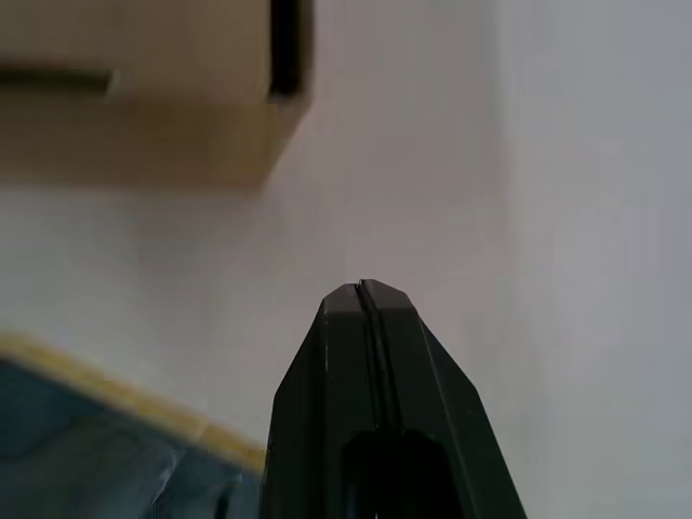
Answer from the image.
Pick the nearer of the spot at pixel 329,321 and the spot at pixel 502,104. Return JSON.
=> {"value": "spot at pixel 329,321"}
